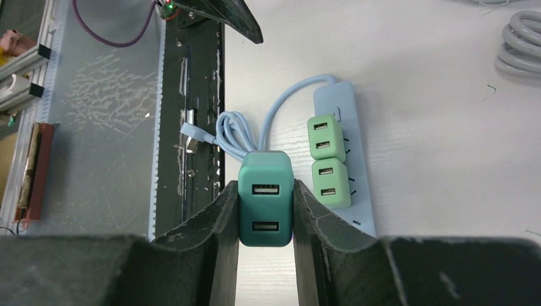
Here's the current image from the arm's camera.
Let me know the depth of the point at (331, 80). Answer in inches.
about 12.6 in

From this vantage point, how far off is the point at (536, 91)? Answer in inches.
about 9.7 in

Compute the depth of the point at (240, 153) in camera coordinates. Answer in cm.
about 34.2 cm

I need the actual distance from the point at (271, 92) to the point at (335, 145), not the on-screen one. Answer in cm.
about 15.9 cm

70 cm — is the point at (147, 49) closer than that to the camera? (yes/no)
yes

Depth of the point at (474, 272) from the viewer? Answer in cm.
about 3.2 cm

